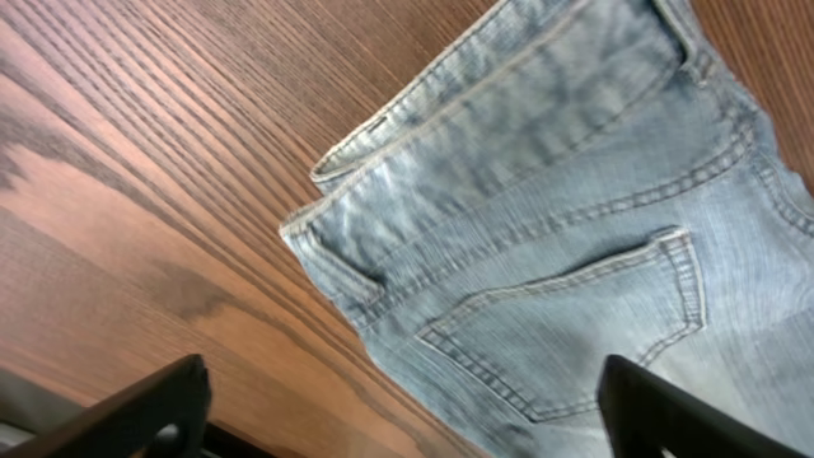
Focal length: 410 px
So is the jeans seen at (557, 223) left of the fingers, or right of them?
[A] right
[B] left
[A] right
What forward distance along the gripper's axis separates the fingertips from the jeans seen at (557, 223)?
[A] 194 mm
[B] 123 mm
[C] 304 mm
[B] 123 mm
